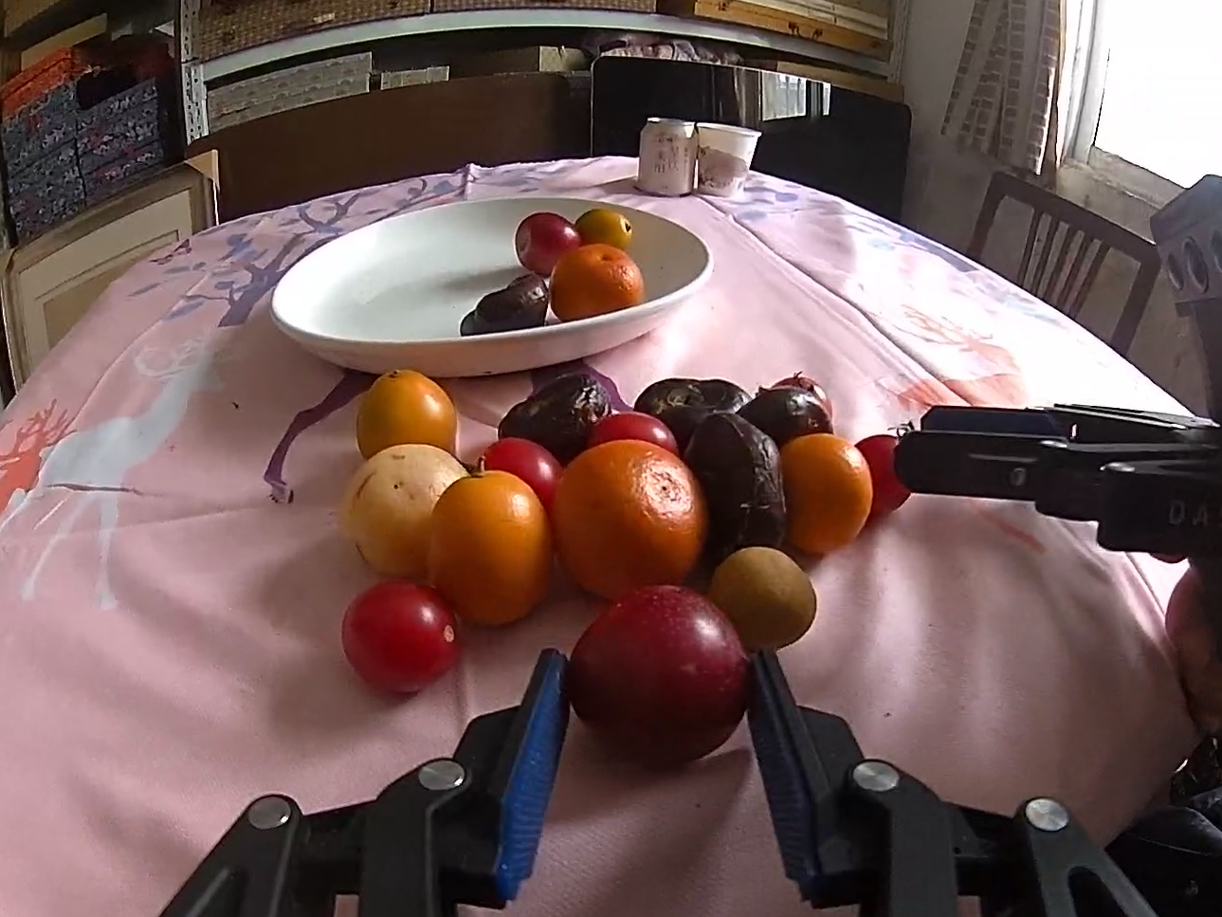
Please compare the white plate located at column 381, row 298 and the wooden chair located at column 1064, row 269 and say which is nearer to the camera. For the white plate located at column 381, row 298 versus the wooden chair located at column 1064, row 269, closer to the camera is the white plate.
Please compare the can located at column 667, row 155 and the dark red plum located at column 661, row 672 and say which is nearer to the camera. For the can located at column 667, row 155 versus the dark red plum located at column 661, row 672, closer to the camera is the dark red plum.
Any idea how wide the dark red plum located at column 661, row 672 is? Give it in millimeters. Edge to edge, the dark red plum located at column 661, row 672 spans 35 mm.
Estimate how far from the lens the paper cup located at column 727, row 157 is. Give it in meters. The paper cup located at column 727, row 157 lies at roughly 0.561 m from the camera.
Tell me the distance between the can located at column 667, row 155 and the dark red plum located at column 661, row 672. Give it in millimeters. The vector from the can located at column 667, row 155 to the dark red plum located at column 661, row 672 has a length of 622 mm.
